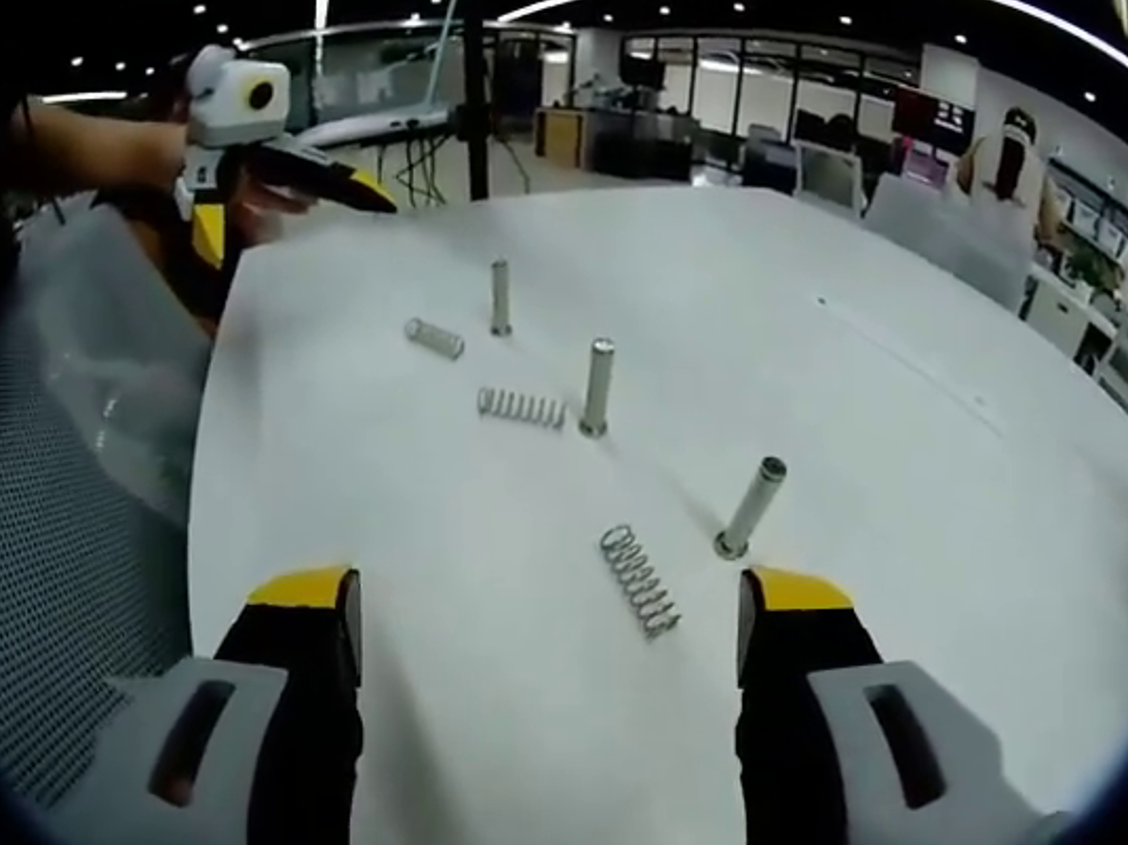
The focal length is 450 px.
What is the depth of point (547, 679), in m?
0.14
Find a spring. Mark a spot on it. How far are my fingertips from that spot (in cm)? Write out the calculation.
Where the fingertips would meet: at (548, 586), depth ≈ 12.5 cm
Spring: at (509, 405), depth ≈ 26.6 cm
Forward = object depth - fingertip depth = 26.6 - 12.5 = 14.1 cm
Right of the fingertips ≈ -1.9 cm
Down from the fingertips ≈ -4.8 cm
Total distance = √(forward² + right² + down²) = √(14.1² + (-1.9)² + (-4.8)²) = 15.0 cm
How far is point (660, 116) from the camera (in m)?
4.54
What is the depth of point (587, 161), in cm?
483.7
